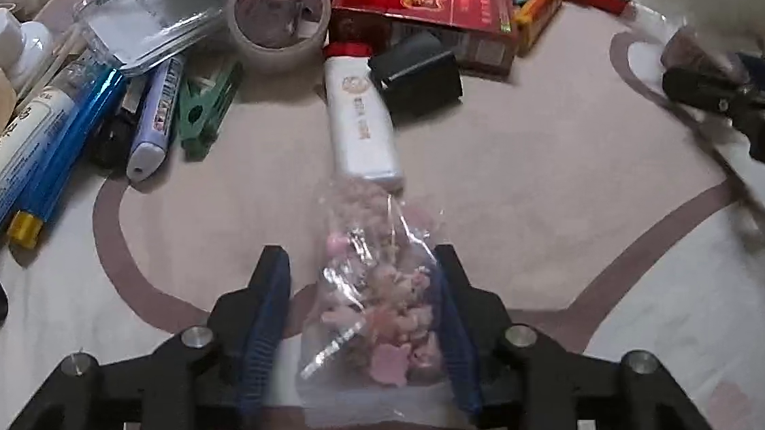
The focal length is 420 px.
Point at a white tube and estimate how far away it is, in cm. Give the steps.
Pixel: (359, 120)
Opposite edges: (330, 131), (391, 119)
Size in pixels = √((391 - 330)² + (131 - 119)²) = 62 px
Real size ≈ 2.3 cm
Distance from the camera = focal length × real size / size in pixels = 420 × 2.3 / 62 = 15.6 cm
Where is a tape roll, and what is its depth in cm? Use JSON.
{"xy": [281, 18], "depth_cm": 17.6}
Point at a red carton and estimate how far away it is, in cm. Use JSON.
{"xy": [427, 11], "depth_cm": 18.0}
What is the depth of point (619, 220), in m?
0.129
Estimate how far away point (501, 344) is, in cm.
7.3
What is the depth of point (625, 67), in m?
0.194
